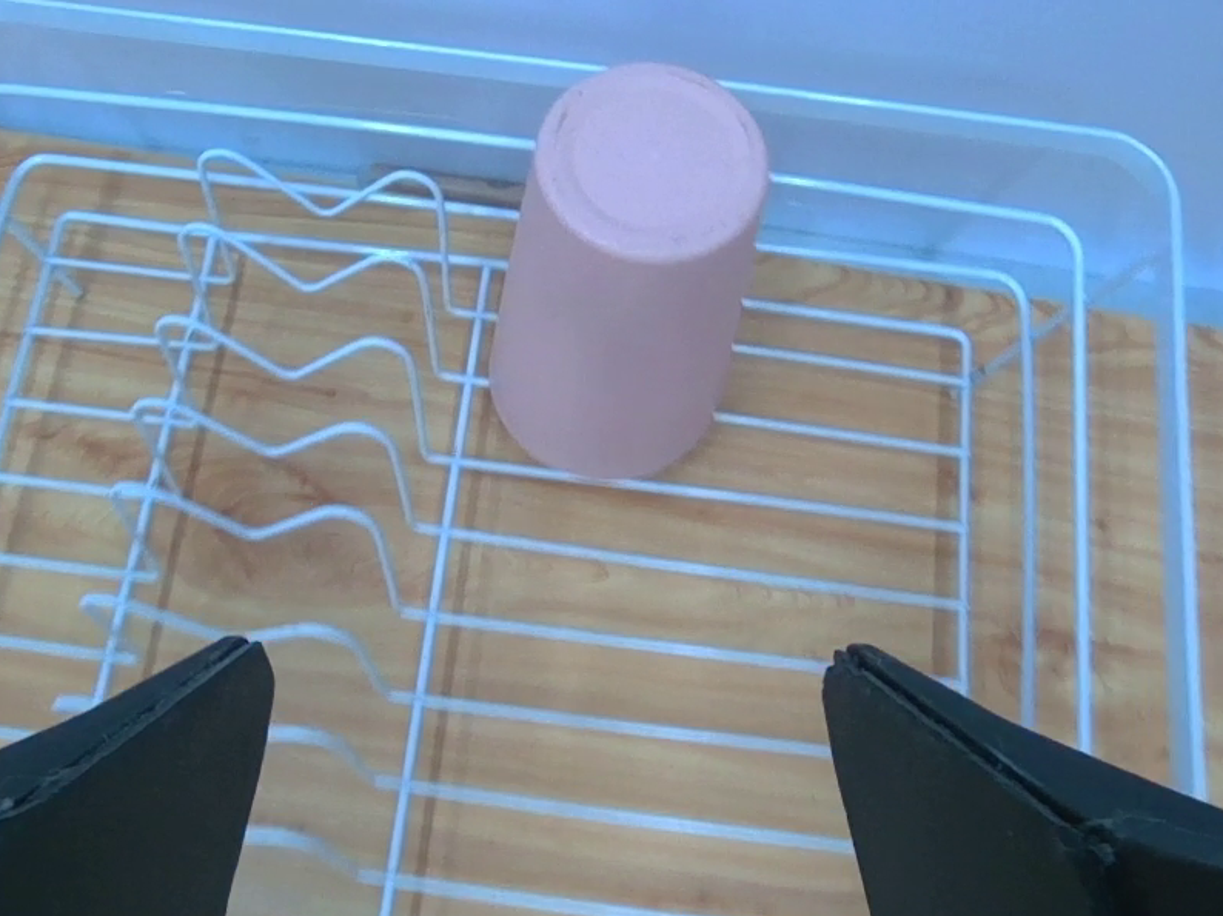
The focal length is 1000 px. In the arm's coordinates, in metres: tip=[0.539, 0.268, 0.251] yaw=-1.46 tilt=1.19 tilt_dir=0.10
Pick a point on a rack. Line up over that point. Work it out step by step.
Rack: at (1174, 487)
Going straight down, the gripper lands at: (538, 783)
Error right in the picture ≈ 0.176 m
Error up in the picture ≈ 0.071 m
Picture right, in the arm's axes = (cos(yaw), sin(yaw)) = (cos(-1.46), sin(-1.46)) = (0.111, -0.994)
Picture up, in the arm's axes = (-sin(yaw), cos(yaw)) = (0.994, 0.111)
Move = error right * picture right + error up * picture up = 0.176 * (0.111, -0.994) + 0.071 * (0.994, 0.111) = (0.090, -0.167) m
Target = tip + move = (0.539, 0.268) + (0.090, -0.167) = (0.629, 0.101) m
Length of the move = sqrt(0.090^2 + (-0.167)^2) = 0.190 m
Already lined up (within 0.02 m)? 0.190 >= 0.02, so no
